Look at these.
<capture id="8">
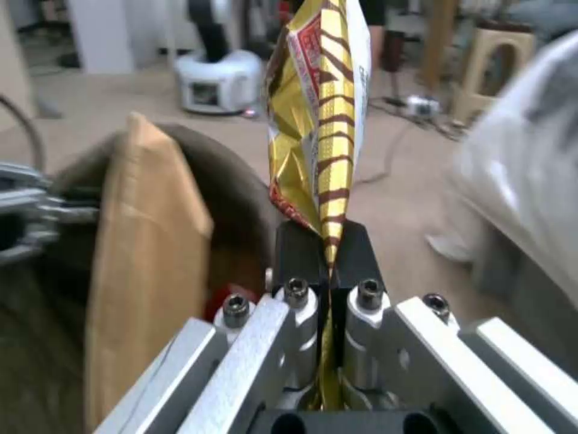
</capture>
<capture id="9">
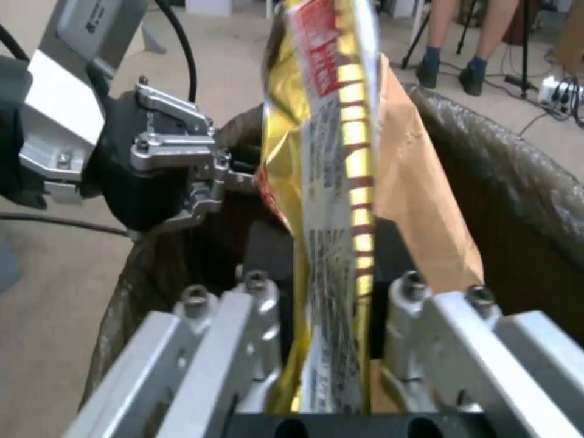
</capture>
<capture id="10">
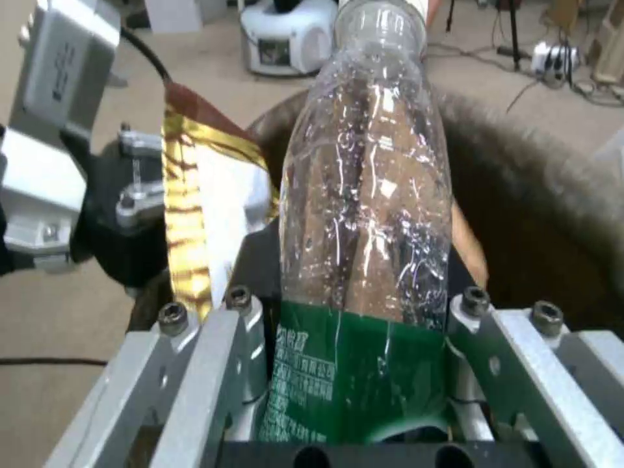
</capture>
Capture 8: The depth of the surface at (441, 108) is 2.08 metres.
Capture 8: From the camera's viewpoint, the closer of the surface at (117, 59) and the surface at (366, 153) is the surface at (366, 153).
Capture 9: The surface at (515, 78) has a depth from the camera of 1.81 metres.
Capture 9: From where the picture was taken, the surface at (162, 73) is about 1.55 metres away.
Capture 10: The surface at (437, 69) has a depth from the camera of 1.70 metres.
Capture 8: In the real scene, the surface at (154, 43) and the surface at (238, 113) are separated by 1.55 metres, point to point.
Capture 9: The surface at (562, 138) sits 1.37 metres from the camera.
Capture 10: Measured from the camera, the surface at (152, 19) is 2.35 metres away.
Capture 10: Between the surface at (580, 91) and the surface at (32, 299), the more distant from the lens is the surface at (580, 91).
